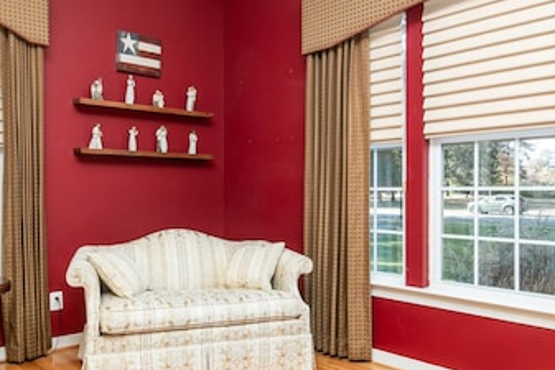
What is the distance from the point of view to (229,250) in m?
3.61

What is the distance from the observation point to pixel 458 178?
130 inches

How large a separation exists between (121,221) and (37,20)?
1.59 metres

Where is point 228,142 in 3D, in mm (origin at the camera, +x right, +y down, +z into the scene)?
(-458, -384, 4588)

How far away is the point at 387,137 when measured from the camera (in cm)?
348

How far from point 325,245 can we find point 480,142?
1193mm

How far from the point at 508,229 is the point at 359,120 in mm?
1102

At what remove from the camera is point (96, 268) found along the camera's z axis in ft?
9.63

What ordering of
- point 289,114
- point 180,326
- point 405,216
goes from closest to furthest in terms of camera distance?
point 180,326 → point 405,216 → point 289,114

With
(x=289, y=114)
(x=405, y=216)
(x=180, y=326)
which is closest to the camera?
(x=180, y=326)

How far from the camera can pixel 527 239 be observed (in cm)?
300

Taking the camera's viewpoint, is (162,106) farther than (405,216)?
Yes

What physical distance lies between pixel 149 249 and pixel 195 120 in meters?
1.42

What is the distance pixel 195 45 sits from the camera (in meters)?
4.43

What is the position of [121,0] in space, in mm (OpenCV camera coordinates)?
(-1241, -1454, 3930)

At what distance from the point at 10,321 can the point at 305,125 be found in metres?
2.46

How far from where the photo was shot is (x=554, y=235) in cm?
290

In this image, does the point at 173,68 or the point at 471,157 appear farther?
the point at 173,68

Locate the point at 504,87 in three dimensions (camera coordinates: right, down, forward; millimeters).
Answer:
(1217, -530, 2962)

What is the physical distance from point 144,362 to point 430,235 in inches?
74.5

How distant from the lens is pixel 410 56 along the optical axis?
3.36 metres

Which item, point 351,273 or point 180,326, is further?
point 351,273

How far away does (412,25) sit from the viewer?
3355 millimetres
